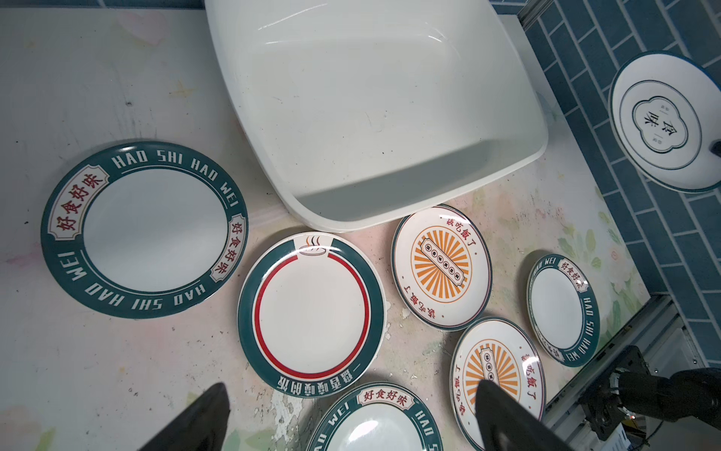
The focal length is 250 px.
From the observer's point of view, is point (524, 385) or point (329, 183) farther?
point (524, 385)

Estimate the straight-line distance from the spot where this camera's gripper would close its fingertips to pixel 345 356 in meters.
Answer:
0.238

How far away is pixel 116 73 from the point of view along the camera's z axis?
0.998ft

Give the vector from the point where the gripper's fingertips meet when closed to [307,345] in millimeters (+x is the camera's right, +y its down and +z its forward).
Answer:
(-52, 63, 216)

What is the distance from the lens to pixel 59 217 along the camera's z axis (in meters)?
0.248

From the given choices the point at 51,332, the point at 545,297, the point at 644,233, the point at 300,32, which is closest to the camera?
the point at 51,332

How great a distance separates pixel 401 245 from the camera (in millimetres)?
381

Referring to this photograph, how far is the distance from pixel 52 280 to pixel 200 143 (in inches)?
7.73

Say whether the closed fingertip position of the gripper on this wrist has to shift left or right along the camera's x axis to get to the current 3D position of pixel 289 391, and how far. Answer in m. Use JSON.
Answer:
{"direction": "left", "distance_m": 0.067}

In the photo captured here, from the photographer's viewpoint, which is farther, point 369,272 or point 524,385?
point 524,385

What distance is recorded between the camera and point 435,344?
1.218 feet

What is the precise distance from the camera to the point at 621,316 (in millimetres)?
524

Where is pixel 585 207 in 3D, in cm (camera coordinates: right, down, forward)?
(52.0, -7.9, 56.0)

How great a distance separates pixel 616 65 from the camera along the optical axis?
0.564 m

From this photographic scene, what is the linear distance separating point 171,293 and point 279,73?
30.1 cm

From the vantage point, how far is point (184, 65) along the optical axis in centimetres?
33.1

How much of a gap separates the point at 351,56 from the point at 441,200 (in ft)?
0.908

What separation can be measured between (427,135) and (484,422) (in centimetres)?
42.8

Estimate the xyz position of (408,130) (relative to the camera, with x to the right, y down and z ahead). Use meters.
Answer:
(0.096, -0.180, 0.423)

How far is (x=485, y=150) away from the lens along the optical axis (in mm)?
470

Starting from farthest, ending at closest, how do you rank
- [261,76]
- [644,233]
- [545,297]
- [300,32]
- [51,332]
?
1. [644,233]
2. [545,297]
3. [300,32]
4. [261,76]
5. [51,332]

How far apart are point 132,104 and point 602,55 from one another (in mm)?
911

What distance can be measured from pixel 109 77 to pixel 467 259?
21.14 inches

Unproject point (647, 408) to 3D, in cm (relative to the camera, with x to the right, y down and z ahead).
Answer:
(47.4, 24.0, 40.2)

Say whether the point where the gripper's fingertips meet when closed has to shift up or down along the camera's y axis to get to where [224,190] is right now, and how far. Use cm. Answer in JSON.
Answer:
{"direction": "up", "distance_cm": 11.3}

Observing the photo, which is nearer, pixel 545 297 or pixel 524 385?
pixel 524 385

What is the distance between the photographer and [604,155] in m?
0.620
